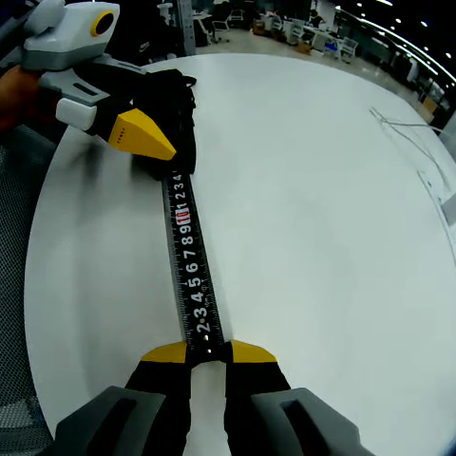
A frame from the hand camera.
1. depth of the tape measure @ column 195, row 296
[cm]
11.4
2. will need to grip the tape measure @ column 195, row 296, how wide is it
[cm]
2.2
